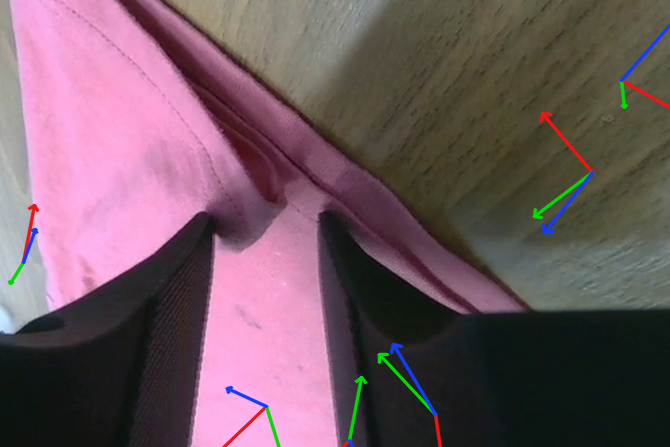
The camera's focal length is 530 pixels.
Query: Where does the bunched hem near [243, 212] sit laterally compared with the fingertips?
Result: Left 0.006 meters.
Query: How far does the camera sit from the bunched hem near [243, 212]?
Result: About 0.152 meters.
